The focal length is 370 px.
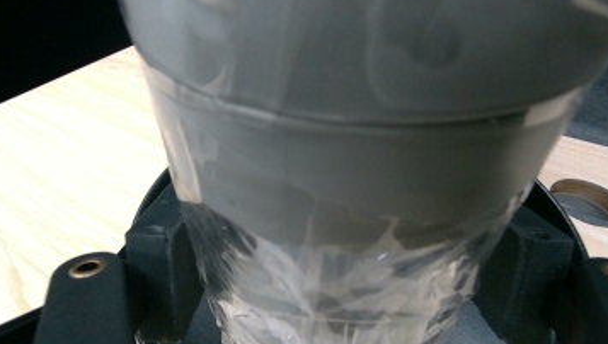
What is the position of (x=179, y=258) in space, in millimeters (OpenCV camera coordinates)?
(-25, 17, 75)

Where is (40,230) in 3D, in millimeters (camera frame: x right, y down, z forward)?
(-192, 43, 262)

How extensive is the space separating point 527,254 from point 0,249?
1.022 feet

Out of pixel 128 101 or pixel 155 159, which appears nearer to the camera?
pixel 155 159

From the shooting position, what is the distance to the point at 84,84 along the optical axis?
42.6 cm

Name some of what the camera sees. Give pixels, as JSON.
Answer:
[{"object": "clear plastic cup", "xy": [360, 177]}]

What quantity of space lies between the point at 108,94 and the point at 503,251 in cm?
43.2

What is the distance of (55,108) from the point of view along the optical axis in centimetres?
38.7

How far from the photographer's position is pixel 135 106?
388 millimetres

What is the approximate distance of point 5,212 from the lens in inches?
10.89

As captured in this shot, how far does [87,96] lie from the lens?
1.331 ft

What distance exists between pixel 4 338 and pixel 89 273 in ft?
0.05

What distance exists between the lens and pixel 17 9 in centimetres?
54.5

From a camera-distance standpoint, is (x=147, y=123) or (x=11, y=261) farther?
(x=147, y=123)

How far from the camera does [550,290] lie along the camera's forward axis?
7.3cm

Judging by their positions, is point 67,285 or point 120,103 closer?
point 67,285

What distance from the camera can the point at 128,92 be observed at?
408 mm

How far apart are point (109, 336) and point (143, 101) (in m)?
0.39
